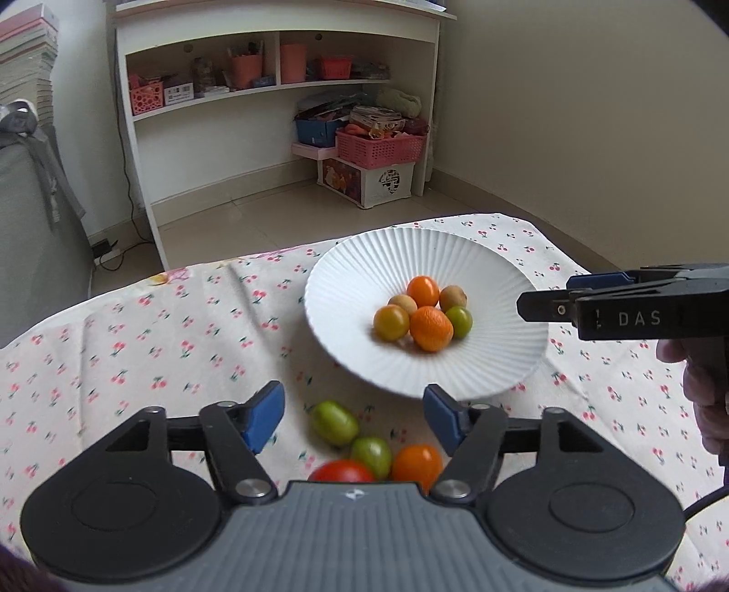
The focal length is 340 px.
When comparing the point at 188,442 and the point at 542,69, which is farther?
the point at 542,69

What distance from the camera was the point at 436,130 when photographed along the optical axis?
3.836 feet

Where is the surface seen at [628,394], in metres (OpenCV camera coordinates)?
(0.266, 0.080, 0.241)

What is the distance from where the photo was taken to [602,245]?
852mm

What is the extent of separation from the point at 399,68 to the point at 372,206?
0.57 m

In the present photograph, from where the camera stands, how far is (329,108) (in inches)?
43.12

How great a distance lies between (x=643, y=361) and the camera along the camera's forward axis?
269mm

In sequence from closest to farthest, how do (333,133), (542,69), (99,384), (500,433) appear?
1. (500,433)
2. (99,384)
3. (542,69)
4. (333,133)

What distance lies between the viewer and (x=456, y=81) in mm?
988

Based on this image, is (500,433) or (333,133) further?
(333,133)

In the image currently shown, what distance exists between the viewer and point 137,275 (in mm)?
876

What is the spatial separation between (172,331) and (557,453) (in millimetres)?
311

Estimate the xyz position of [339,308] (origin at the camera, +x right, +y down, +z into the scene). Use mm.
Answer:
(-12, -2, 281)

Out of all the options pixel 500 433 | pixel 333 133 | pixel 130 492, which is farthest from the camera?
pixel 333 133

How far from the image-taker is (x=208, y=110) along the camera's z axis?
0.97 m

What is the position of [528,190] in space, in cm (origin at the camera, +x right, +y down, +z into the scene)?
(59.5, -41.4, 99.8)

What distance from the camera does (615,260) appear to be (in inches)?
32.69

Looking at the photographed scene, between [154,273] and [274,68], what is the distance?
2.466ft

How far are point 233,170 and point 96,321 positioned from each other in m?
1.07

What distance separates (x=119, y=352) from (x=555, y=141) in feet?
3.85

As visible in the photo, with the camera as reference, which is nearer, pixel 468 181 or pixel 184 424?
pixel 184 424

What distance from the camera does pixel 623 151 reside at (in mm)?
660

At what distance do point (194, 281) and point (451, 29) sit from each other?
124.1 centimetres
